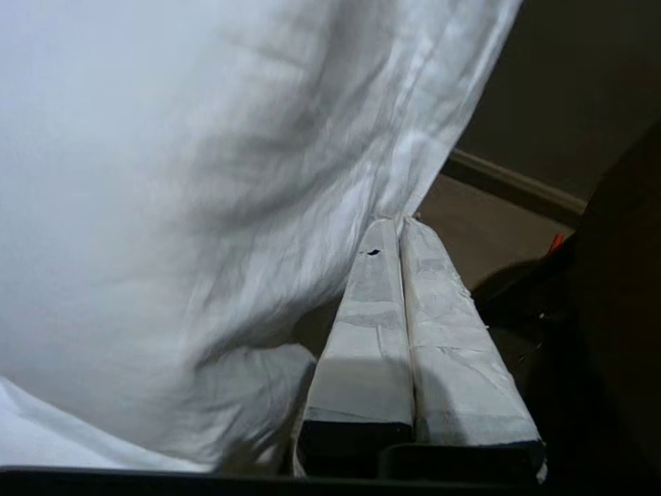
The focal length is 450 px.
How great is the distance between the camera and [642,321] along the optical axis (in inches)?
10.87

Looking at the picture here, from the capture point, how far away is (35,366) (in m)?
0.162

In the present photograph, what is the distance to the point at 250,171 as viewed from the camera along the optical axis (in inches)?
6.69

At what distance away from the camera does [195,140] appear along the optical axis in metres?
0.155

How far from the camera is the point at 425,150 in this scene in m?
0.251

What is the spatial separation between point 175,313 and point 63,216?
0.047m

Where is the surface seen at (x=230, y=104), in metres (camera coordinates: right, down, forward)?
(-0.034, -0.050, 0.159)

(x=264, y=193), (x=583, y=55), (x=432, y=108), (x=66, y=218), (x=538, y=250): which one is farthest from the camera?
(x=538, y=250)

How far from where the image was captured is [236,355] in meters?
0.194

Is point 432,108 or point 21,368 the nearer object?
point 21,368

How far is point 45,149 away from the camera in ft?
0.485

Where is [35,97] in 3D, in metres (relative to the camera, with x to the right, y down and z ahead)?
(-0.093, -0.048, 0.148)

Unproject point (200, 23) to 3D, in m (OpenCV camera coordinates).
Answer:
(-0.044, -0.076, 0.156)

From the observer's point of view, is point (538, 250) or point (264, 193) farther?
point (538, 250)

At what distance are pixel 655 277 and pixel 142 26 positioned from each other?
11.79 inches

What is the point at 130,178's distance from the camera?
150 mm

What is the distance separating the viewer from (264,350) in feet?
0.734

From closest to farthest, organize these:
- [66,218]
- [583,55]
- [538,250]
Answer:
[66,218], [583,55], [538,250]

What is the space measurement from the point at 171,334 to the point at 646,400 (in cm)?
30.3

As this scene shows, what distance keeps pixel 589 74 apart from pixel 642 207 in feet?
1.281

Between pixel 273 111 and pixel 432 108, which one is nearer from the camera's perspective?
pixel 273 111

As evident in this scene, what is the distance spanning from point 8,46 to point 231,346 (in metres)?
0.126
